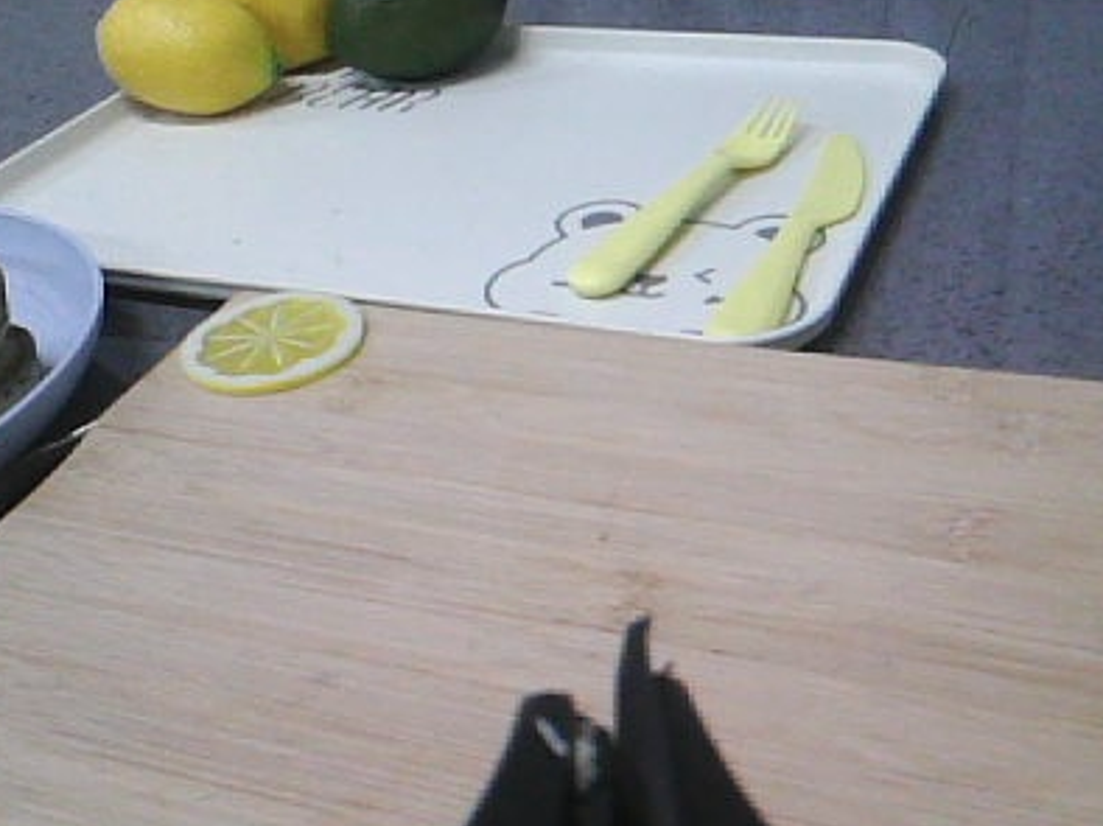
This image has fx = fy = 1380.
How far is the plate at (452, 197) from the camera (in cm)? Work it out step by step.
Actual size: about 38.0 cm
Edge pixels: (14, 154), (889, 194)
Apparent size = sqrt((889 - 14)^2 + (194 - 154)^2) = 876 px
Distance from the camera = focal length * actual size / apparent size = 1380 * 38.0 / 876 = 59.9 cm
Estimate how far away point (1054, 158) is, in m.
0.549
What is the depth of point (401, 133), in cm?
62.3
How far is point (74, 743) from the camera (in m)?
0.311
